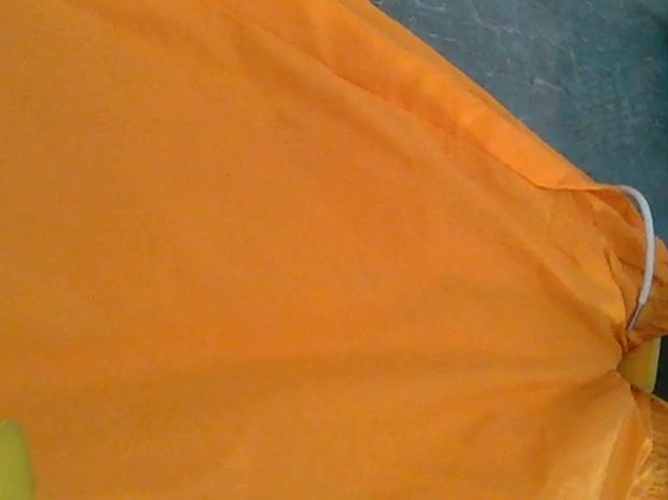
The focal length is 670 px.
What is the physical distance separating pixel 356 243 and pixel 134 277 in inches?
4.40

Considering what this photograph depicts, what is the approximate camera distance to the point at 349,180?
0.333 metres

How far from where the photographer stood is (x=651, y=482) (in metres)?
0.395

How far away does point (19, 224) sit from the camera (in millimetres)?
234

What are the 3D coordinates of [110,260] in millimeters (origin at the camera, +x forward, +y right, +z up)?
(252, -83, -3)

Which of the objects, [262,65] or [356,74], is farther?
[356,74]

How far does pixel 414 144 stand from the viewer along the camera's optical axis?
0.360m

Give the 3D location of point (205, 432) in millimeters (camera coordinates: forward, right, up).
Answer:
(261, -48, -68)

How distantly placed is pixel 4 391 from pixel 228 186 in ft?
0.380

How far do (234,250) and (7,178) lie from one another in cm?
9.2

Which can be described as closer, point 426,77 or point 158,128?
point 158,128

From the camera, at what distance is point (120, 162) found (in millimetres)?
261

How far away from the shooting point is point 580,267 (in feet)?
1.379

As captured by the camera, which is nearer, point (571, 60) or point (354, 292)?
point (354, 292)

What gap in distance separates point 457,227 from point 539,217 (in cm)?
7.1

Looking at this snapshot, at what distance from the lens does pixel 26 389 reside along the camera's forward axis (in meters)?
0.227

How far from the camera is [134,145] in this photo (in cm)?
26.6

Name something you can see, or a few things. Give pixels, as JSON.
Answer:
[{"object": "pale drawstring", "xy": [650, 238]}]
